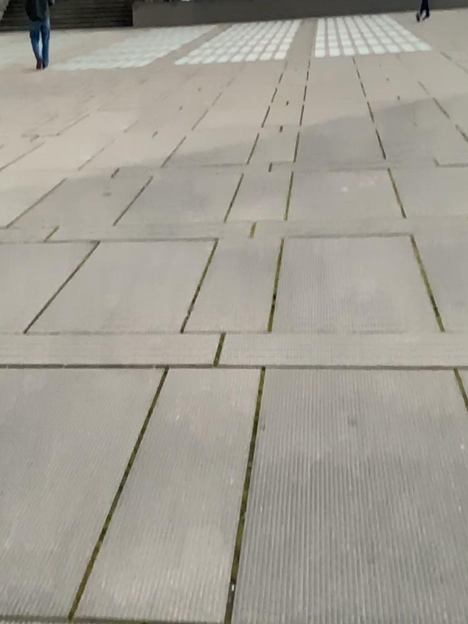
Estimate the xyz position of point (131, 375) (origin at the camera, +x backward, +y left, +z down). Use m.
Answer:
(-3.93, 0.41, 0.26)

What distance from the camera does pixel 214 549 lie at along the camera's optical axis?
2703 millimetres

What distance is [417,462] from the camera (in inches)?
125

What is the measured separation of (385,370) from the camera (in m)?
3.89

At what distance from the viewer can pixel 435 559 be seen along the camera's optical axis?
2.66m

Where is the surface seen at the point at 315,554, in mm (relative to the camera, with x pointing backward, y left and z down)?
(-2678, -221, 661)

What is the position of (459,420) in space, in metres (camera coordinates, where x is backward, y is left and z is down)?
(-3.46, -0.78, 0.38)

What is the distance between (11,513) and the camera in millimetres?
2910

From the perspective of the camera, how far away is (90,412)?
3611 mm

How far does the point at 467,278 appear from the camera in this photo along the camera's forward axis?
4.85 m

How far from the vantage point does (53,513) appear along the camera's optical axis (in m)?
2.91

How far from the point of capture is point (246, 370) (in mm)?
3930
